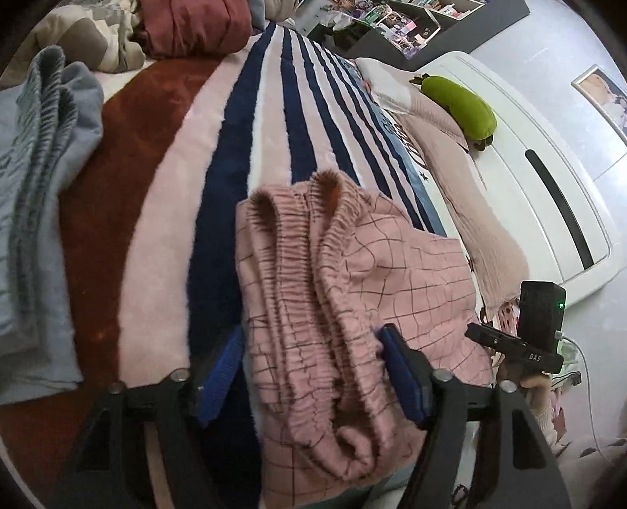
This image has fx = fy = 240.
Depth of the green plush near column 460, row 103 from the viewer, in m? 0.688
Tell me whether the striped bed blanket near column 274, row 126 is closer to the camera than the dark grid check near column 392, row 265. no
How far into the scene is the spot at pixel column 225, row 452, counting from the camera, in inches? 3.0
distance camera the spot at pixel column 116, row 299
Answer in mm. 78
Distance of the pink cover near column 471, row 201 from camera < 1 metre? yes
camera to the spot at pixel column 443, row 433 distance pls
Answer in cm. 4.5
